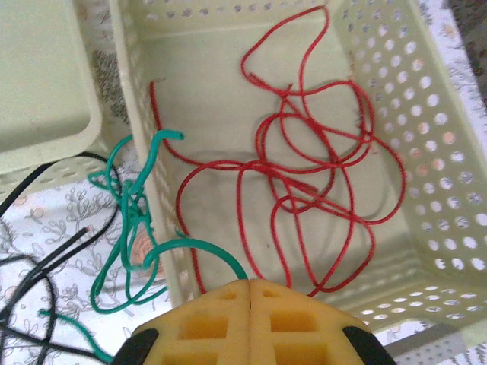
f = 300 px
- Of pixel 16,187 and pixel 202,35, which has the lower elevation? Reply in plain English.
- It's pixel 202,35.
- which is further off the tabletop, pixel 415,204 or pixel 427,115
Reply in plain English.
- Pixel 427,115 is higher.
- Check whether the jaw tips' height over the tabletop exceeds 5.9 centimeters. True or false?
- true
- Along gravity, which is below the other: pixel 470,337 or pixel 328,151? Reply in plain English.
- Pixel 328,151 is lower.
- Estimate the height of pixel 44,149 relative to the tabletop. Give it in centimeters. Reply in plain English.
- Its height is 8.3 centimeters.
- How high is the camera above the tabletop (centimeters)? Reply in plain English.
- The camera is at 23.5 centimeters.
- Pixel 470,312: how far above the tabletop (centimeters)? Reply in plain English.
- Its height is 7.3 centimeters.
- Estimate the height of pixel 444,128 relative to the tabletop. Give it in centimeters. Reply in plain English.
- Its height is 7.1 centimeters.
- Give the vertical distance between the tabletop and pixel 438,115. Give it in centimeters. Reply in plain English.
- It's 7.1 centimeters up.
